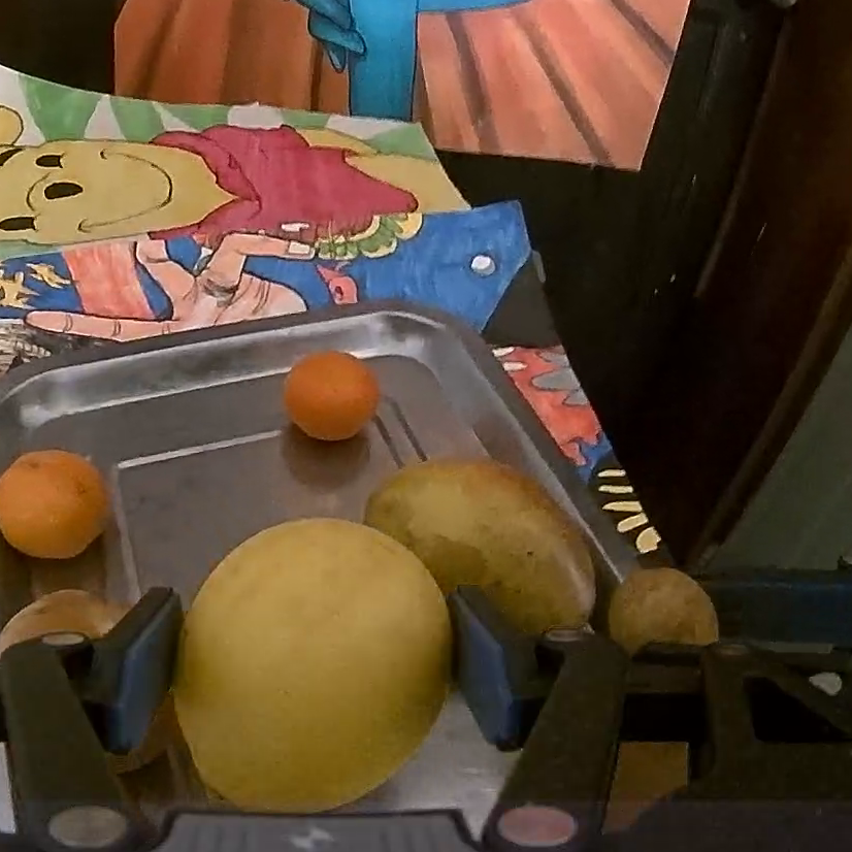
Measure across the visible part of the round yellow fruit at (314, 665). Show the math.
Real span ≈ 4.9 cm
Opposite edges: (179, 661), (448, 670)
Span in the image = sqrt((448 - 179)^2 + (670 - 661)^2) = 269 px
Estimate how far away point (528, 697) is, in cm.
10.3
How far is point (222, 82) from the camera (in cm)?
70.3
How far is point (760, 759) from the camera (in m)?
0.063
